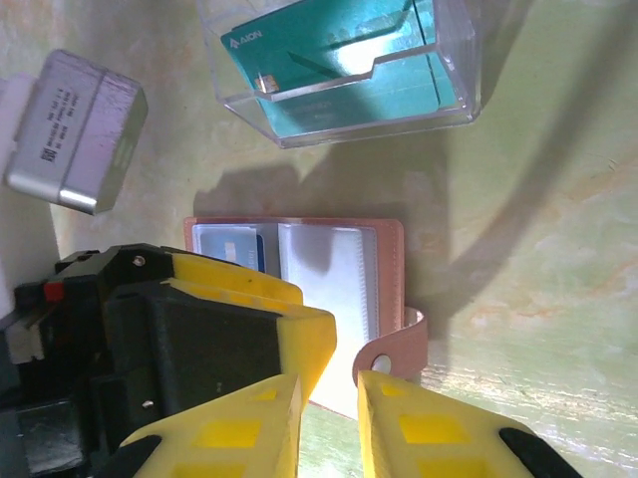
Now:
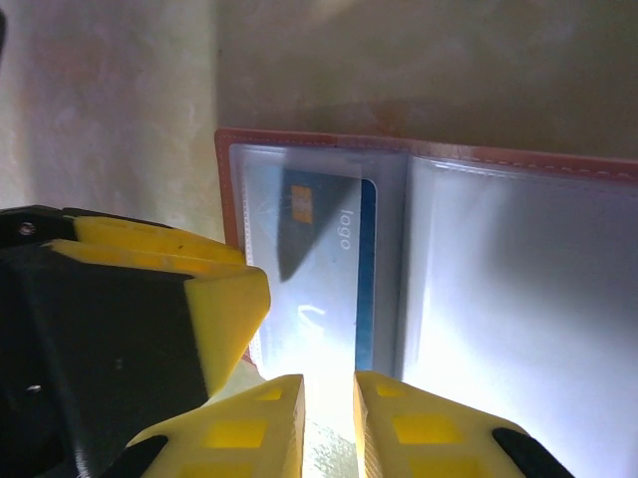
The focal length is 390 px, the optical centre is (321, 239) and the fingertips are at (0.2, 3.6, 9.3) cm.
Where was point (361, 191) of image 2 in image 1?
[255, 242]
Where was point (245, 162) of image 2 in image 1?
[201, 233]
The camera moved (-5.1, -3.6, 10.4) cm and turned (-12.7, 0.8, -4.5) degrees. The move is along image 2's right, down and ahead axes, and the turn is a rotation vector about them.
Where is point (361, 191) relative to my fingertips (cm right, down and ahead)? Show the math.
Same point in image 1: (255, 242)
Lens distortion: small
With the camera's turn undone = (255, 242) rotated by (12.7, -0.8, 4.5) degrees = (251, 149)
Disparity in x = 251 - 361 = -110 px
Pixels from centre = 251 - 321 = -70 px
Depth = (focal length · move right - pixels from centre · move ahead) / disparity = (390 · (-5.1) - (-70) · 10.4) / (-110) = (-1989 - (-728)) / (-110) = -1261 / (-110) = 11.5 cm
Right of the camera = (x - centre x) · depth / focal length = (361 - 321) · 11.5 / 390 = 1.2 cm
Down from the camera = (y - centre y) · depth / focal length = (191 - 239) · 11.5 / 390 = -1.4 cm
Offset = (right, down, depth) - fingertips = (1.2, -1.4, 11.5) - (0.2, 3.6, 9.3) = (1.0, -5.0, 2.2) cm
Between the fingers? no
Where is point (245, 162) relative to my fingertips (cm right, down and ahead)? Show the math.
Same point in image 1: (201, 233)
Lens distortion: small
With the camera's turn undone = (201, 233) rotated by (12.7, -0.8, 4.5) degrees = (195, 135)
Disparity in x = 195 - 245 = -50 px
Pixels from centre = 195 - 321 = -126 px
Depth = (focal length · move right - pixels from centre · move ahead) / disparity = (390 · (-5.1) - (-126) · 10.4) / (-50) = (-1989 - (-1310.4)) / (-50) = -678.6 / (-50) = 13.6 cm
Right of the camera = (x - centre x) · depth / focal length = (245 - 321) · 13.6 / 390 = -2.7 cm
Down from the camera = (y - centre y) · depth / focal length = (162 - 239) · 13.6 / 390 = -2.7 cm
Offset = (right, down, depth) - fingertips = (-2.7, -2.7, 13.6) - (0.2, 3.6, 9.3) = (-2.9, -6.3, 4.3) cm
Between the fingers? no
